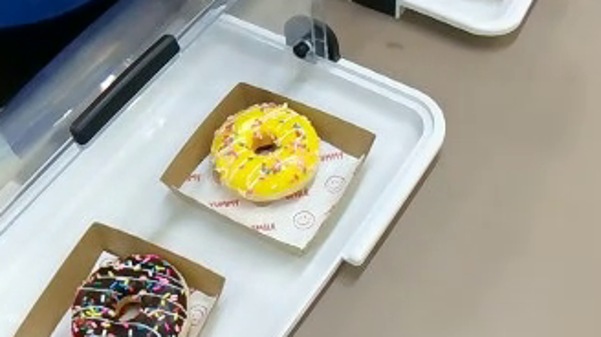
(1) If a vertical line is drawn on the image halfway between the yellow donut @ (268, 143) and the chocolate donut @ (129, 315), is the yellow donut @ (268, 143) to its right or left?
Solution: right
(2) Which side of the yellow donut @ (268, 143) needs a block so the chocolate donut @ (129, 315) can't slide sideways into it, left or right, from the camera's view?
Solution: left
